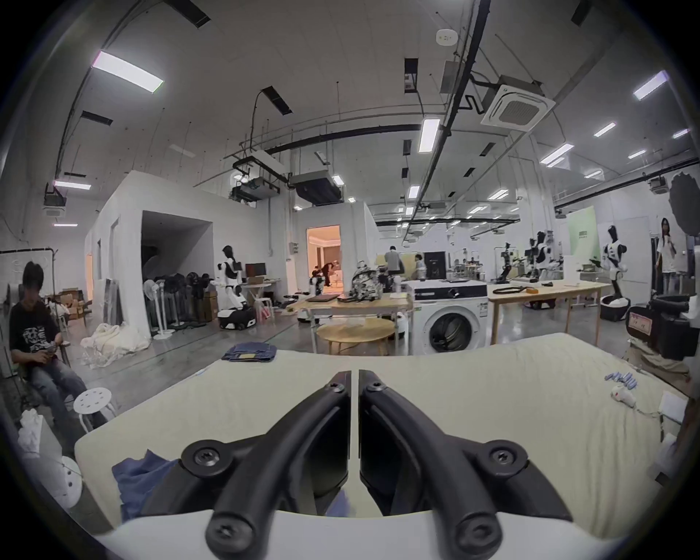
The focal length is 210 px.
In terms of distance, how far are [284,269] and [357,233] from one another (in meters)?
2.507

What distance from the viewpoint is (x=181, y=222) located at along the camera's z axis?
3634 millimetres

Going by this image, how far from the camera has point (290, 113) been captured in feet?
13.642

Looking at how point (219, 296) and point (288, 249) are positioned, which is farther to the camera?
point (288, 249)

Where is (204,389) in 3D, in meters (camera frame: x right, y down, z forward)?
(-0.575, 0.432, 0.613)

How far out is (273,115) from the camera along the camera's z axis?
4.100 metres

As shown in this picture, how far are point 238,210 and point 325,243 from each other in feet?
9.940

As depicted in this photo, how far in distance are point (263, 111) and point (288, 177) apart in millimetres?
2101

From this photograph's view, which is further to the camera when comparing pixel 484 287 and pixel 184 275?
pixel 184 275

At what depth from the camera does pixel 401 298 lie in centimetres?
162.6

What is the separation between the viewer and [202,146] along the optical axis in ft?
14.944

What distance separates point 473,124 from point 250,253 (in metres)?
7.677

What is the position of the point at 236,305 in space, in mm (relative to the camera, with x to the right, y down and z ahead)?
(-2094, 462, 3431)

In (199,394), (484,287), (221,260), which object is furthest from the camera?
(221,260)

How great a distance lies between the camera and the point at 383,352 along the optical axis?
67.64 inches

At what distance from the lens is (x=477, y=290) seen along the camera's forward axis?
1.331m

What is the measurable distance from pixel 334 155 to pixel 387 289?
6128 millimetres

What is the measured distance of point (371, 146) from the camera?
616.2 cm

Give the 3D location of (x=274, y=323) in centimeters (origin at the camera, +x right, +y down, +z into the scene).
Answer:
(-149.8, 85.0, 387.4)

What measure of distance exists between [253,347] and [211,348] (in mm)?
2116

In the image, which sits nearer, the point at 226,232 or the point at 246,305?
the point at 246,305

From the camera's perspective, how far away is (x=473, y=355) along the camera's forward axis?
2.794 ft

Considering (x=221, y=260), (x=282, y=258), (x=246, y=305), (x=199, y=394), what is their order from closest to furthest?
(x=199, y=394) → (x=246, y=305) → (x=221, y=260) → (x=282, y=258)
